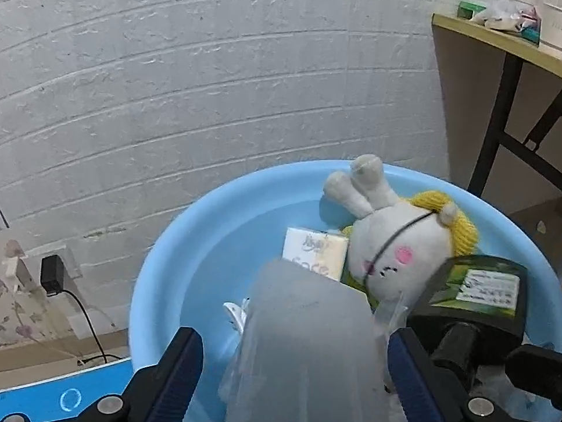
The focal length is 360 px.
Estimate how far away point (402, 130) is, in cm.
73.3
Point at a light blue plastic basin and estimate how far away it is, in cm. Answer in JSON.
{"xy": [205, 259], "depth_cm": 22.8}
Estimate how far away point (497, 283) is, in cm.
16.9
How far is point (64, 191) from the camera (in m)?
0.541
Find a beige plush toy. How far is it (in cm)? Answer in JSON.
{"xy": [399, 238], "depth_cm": 22.5}
